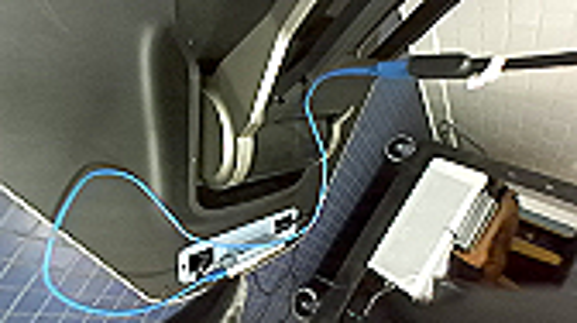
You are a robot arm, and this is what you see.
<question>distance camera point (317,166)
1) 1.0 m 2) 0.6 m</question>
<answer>2</answer>
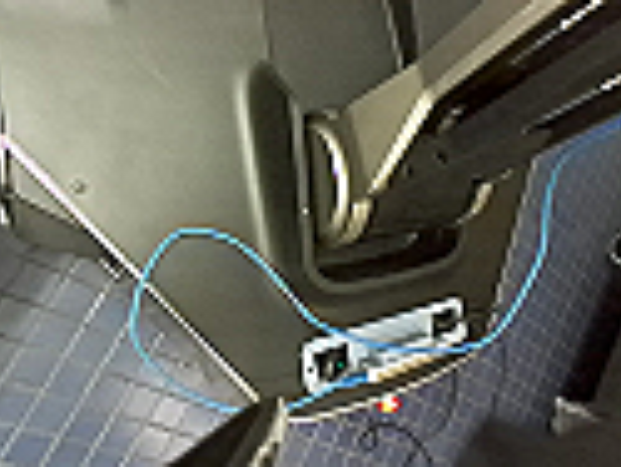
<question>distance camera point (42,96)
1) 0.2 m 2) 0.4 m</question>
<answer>2</answer>
